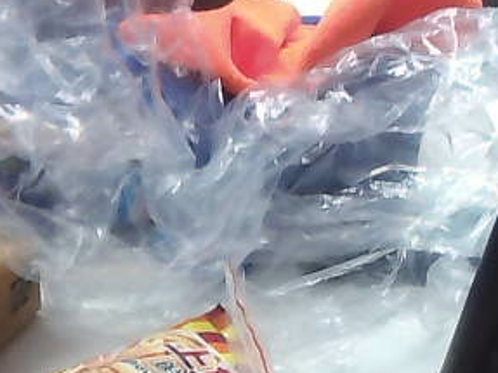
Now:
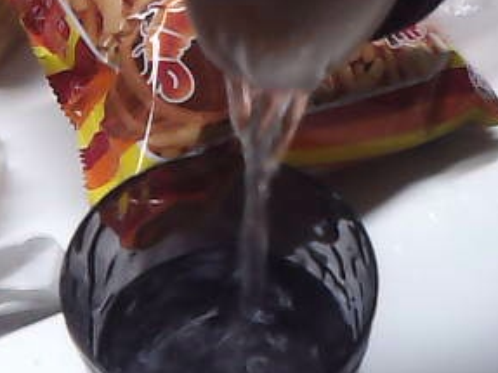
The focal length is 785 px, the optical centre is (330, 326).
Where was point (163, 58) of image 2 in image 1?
out of view
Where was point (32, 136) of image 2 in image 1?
out of view
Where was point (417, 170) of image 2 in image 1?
out of view
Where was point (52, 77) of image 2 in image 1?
out of view
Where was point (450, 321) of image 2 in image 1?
out of view
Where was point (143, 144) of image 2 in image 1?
out of view
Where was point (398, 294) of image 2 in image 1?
out of view
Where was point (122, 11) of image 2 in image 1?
out of view
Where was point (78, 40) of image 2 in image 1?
out of view
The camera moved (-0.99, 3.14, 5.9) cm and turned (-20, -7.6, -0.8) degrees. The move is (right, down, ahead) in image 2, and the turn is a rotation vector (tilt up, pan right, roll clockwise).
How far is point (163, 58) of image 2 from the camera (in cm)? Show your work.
Same point in image 1: out of view, so can't triangulate
Estimated depth: about 26.7 cm
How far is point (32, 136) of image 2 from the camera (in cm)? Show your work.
Same point in image 1: out of view, so can't triangulate
Estimated depth: about 33.4 cm
